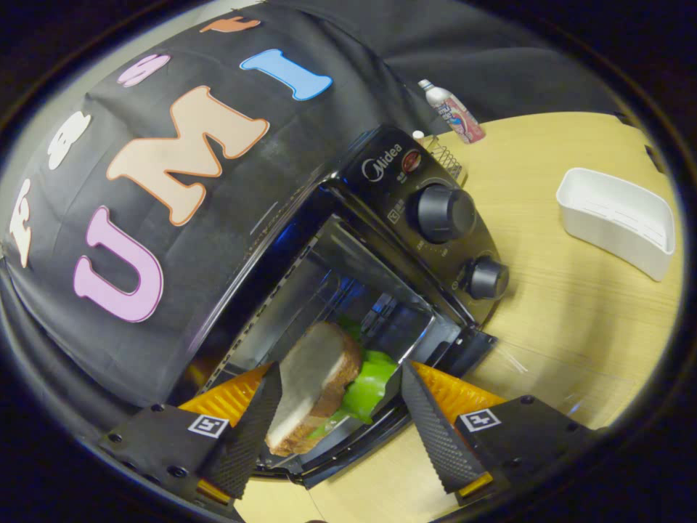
direct distance the point at [340, 131]–the point at [436, 243] (metres): 0.66
est. distance the point at [411, 118] to the point at [172, 231] (metres): 0.89
camera-nearest of the point at [363, 129] and the point at [172, 231]: point at [172, 231]
the point at [411, 118] observed depth (metres): 0.72
